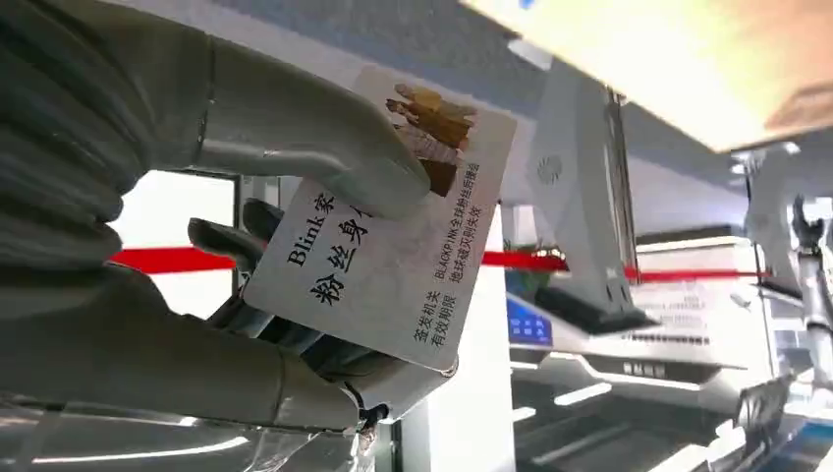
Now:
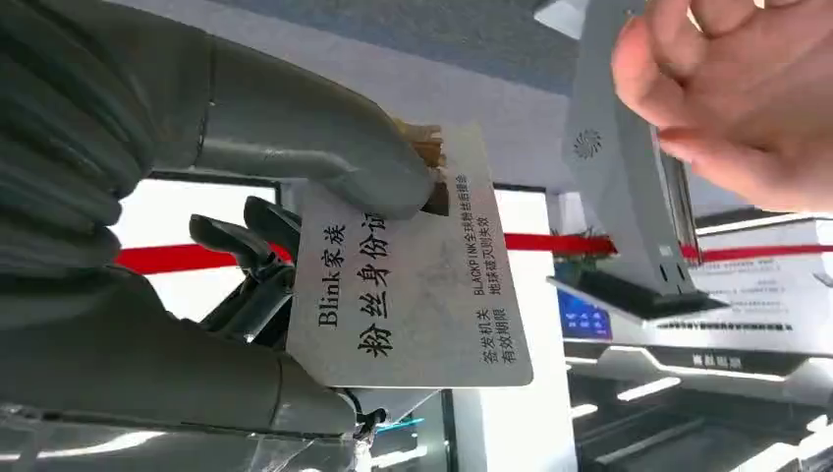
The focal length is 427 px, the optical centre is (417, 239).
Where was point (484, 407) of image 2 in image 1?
[431, 409]
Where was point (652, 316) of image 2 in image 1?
[598, 331]
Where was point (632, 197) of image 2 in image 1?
[586, 222]
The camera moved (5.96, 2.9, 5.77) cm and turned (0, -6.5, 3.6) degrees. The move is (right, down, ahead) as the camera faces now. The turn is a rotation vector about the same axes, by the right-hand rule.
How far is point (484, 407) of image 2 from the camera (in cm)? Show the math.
Match in image 1: (431, 409)
Lens distortion: small
Corrected for the turn = (431, 409) rotated by (0, 6.5, -3.6) degrees = (491, 408)
Shift in x = 491 − 484 = 7 px, too small to triangulate
Estimated depth ≈ 332.5 cm
